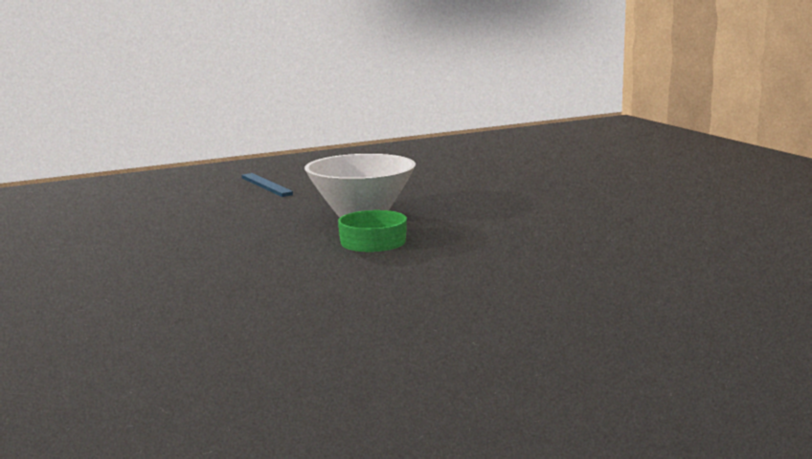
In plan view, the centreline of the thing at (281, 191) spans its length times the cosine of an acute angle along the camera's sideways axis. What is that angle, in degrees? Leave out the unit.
58

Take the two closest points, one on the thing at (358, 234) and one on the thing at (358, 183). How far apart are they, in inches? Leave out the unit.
1

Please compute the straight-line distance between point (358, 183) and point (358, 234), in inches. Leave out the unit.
3

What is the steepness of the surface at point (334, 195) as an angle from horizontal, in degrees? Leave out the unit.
58

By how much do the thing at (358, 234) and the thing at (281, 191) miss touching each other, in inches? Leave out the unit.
7

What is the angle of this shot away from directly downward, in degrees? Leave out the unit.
74

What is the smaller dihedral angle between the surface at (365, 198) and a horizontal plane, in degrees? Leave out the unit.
58

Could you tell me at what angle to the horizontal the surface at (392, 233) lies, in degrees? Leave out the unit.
87

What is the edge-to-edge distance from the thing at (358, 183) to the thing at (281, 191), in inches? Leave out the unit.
3

